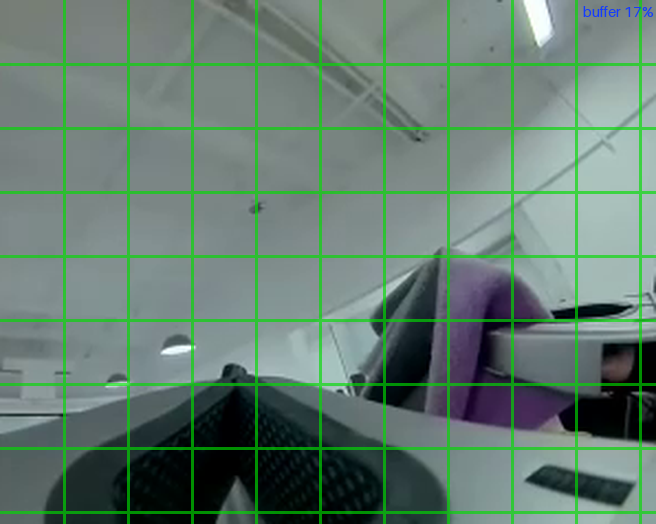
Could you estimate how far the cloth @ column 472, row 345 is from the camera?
Approx. 0.18 meters
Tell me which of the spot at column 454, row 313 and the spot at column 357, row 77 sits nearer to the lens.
The spot at column 454, row 313
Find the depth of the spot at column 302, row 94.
Approx. 2.83 meters
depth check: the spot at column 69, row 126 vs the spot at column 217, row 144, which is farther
The spot at column 217, row 144
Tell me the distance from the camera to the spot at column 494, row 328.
Approx. 0.19 meters
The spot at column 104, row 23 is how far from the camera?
Approx. 1.53 meters
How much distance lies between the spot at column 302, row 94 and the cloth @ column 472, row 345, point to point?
Approx. 3.11 meters
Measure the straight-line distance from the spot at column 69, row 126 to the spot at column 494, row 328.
Approx. 3.14 meters
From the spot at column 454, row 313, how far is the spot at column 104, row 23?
Approx. 2.60 meters
